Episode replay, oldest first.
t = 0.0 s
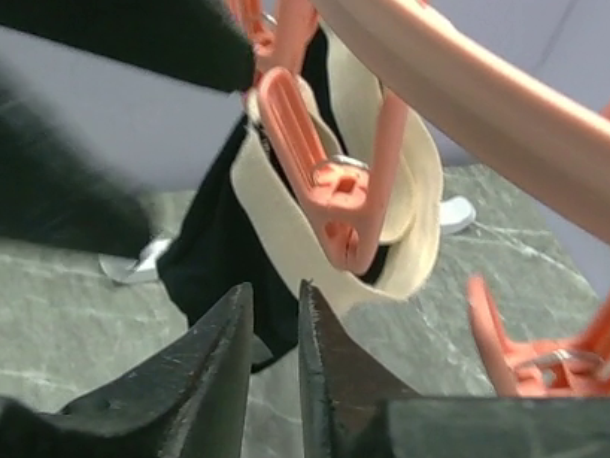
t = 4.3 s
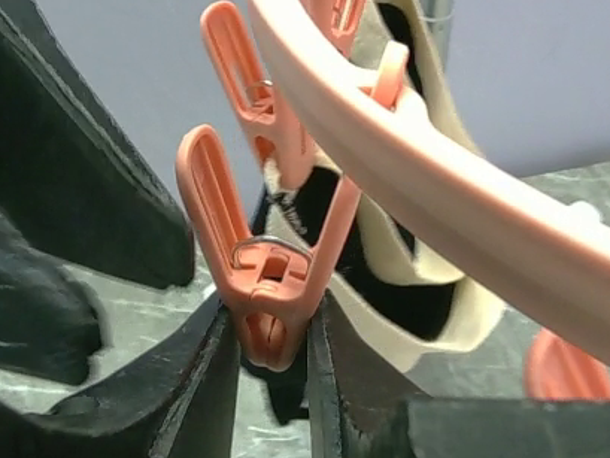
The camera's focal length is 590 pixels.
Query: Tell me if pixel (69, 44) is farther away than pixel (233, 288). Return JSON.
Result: {"value": true}
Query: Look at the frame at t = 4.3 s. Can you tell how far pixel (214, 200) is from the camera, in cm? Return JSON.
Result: {"value_cm": 12}
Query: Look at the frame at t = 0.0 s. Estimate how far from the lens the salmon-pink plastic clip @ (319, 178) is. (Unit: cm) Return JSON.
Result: {"value_cm": 15}
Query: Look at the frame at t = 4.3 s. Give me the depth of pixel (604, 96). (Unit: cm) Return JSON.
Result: {"value_cm": 61}
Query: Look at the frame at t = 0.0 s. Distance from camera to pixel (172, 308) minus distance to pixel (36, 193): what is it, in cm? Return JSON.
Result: {"value_cm": 42}
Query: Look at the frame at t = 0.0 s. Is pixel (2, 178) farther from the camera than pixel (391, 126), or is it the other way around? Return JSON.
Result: {"value": "pixel (391, 126)"}
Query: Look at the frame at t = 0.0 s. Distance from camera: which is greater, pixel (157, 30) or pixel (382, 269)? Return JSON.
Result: {"value": "pixel (382, 269)"}
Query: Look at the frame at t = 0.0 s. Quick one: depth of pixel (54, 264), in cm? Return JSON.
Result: {"value_cm": 52}
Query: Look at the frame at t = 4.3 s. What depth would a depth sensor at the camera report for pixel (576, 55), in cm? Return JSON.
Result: {"value_cm": 57}
